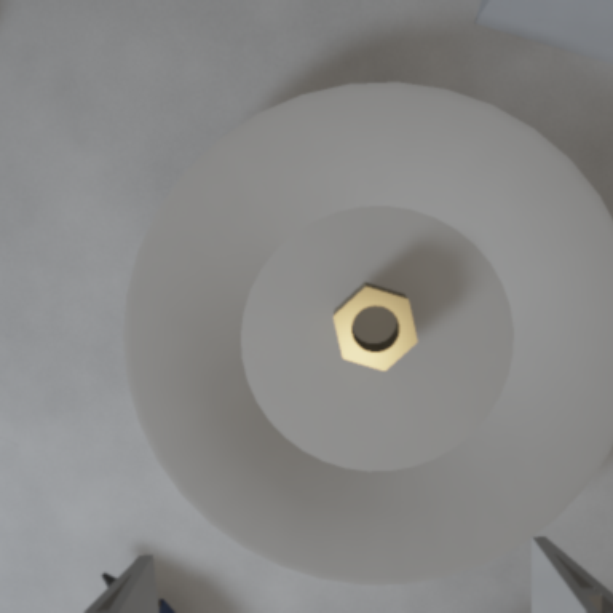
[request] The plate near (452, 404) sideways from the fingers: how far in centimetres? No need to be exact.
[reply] Right by 4 cm
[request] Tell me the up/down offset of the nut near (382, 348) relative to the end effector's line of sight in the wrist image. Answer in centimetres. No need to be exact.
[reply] Up by 3 cm
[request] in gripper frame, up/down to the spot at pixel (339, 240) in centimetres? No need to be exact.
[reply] Up by 7 cm
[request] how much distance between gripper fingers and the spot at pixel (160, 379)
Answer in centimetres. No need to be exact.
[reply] 11 cm
